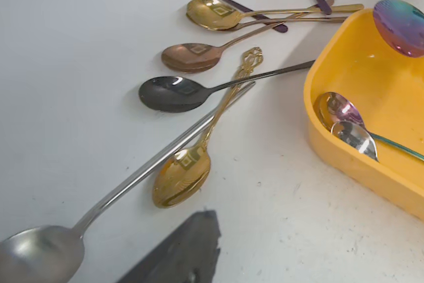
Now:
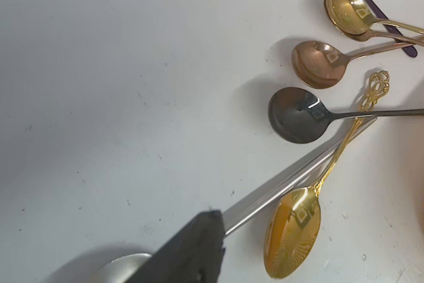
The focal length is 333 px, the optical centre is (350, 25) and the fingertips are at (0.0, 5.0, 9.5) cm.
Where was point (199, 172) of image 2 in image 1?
[94, 160]
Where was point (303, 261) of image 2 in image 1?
[193, 194]
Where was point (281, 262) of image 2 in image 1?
[168, 196]
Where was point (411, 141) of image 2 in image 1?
[292, 91]
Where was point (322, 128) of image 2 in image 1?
[199, 100]
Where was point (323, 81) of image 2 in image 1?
[193, 67]
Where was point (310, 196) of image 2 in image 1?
[195, 148]
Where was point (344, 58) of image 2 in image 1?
[216, 48]
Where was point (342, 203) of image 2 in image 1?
[232, 151]
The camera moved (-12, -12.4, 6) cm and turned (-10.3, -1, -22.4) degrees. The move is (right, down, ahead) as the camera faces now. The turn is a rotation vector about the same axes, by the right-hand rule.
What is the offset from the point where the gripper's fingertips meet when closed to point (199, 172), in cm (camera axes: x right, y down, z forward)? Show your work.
Same point in image 1: (94, 160)
Lens distortion: small
With the camera's turn undone = (94, 160) rotated by (10.3, 1, 22.4) degrees = (90, -5)
Shift in y = -5 − 172 = -177 px
Pixels from centre = -5 − 25 = -30 px
Depth = (focal length × move down − pixels from centre × move ahead) ÷ shift = (333 × (-12.4) − (-30) × 6) ÷ (-177) = (-4129.2 − (-180)) ÷ (-177) = -3949.2 ÷ (-177) = 22.3 cm
Right of the camera ≈ -10.2 cm
Down from the camera ≈ 9.2 cm
Offset = (right, down, depth) − fingertips = (-10.2, 9.2, 22.3) − (0.0, 5.0, 9.5) = (-10.2, 4.2, 12.8) cm
Would closing now pinch that exact spot? no
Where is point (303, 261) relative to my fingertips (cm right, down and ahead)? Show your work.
Same point in image 1: (193, 194)
Lens distortion: small
With the camera's turn undone = (193, 194) rotated by (10.3, 1, 22.4) degrees = (170, 60)
Shift in y = 60 − 261 = -201 px
Pixels from centre = 60 − 25 = 35 px
Depth = (focal length × move down − pixels from centre × move ahead) ÷ shift = (333 × (-12.4) − 35 × 6) ÷ (-201) = (-4129.2 − 210) ÷ (-201) = -4339.2 ÷ (-201) = 21.6 cm
Right of the camera ≈ -3.2 cm
Down from the camera ≈ 14.3 cm
Offset = (right, down, depth) − fingertips = (-3.2, 14.3, 21.6) − (0.0, 5.0, 9.5) = (-3.2, 9.3, 12.1) cm
Would closing now pinch that exact spot? no
